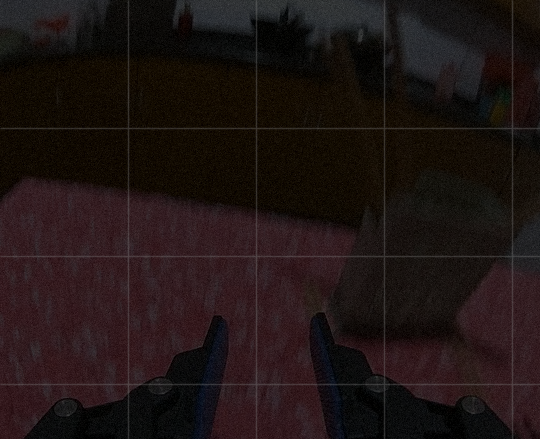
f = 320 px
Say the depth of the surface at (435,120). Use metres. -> 1.30
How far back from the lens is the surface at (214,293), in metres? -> 0.29
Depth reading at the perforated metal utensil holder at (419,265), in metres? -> 0.23
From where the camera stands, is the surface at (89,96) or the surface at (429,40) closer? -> surface at (89,96)
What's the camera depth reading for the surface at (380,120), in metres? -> 1.31
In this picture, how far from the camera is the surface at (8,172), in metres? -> 1.28
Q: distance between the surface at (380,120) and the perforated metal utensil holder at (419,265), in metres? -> 1.23
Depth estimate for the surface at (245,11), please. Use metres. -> 1.51
